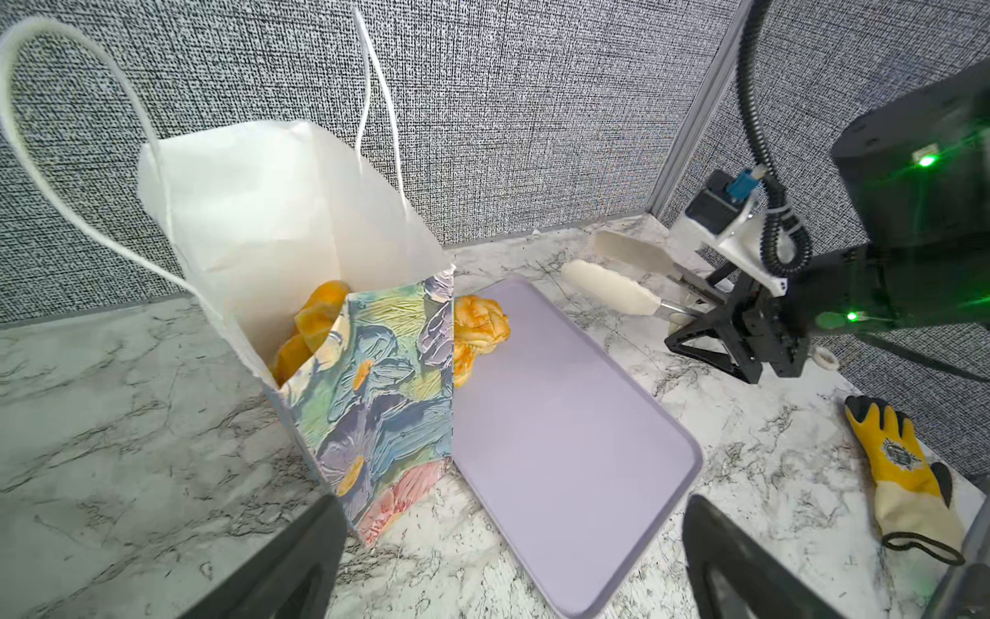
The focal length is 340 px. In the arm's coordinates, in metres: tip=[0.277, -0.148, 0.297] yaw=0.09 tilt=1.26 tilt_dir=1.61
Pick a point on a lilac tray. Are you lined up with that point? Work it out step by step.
Lilac tray: pixel (579, 462)
Spot straight below the gripper: below the image
Offset right in the image ≈ 0.138 m
Offset up in the image ≈ 0.146 m
Image right, in the arm's axes = (cos(yaw), sin(yaw)) = (cos(0.09), sin(0.09)) = (0.996, 0.090)
Image up, in the arm's axes = (-sin(yaw), cos(yaw)) = (-0.090, 0.996)
Move = offset right · image right + offset up · image up = 0.138 · (0.996, 0.090) + 0.146 · (-0.090, 0.996) = (0.124, 0.158) m
New position = tip + move = (0.277, -0.148) + (0.124, 0.158) = (0.401, 0.010) m
Distance to move = √(0.124² + 0.158²) = 0.201 m
Lined up (within 0.02 m)? 0.201 ≥ 0.02, so no
